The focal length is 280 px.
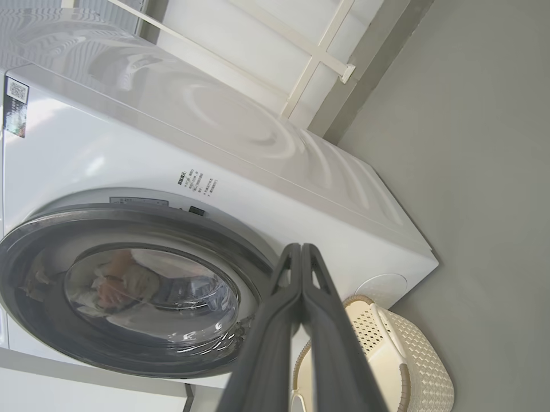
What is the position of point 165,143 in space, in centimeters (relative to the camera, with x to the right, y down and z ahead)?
(-12.8, -7.4, 33.6)

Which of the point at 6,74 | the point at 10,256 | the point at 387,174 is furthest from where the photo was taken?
the point at 387,174

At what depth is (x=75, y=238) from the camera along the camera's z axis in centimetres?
37.0

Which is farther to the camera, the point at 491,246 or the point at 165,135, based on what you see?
the point at 491,246

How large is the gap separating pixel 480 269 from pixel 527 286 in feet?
0.239

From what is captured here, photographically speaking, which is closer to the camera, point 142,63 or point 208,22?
point 142,63

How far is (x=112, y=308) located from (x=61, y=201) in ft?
0.932

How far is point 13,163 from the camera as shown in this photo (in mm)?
336

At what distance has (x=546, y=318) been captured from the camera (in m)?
0.322

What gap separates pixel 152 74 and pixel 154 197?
231mm

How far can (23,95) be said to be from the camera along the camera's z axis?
296mm

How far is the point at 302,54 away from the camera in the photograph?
1005mm

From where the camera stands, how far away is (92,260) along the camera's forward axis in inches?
17.24

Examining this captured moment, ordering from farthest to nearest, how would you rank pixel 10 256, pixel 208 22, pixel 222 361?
pixel 208 22 → pixel 222 361 → pixel 10 256

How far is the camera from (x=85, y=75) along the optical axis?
35.4 cm

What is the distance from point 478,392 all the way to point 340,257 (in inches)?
10.64

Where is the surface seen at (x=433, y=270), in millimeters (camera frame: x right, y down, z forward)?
(299, 122, 503)

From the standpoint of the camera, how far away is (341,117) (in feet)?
3.319

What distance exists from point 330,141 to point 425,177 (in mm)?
496

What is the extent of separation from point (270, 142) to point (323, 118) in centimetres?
64.8

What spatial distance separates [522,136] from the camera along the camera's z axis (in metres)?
0.432

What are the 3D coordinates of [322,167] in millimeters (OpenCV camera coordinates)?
(93, -74, 536)

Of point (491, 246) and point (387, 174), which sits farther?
point (387, 174)
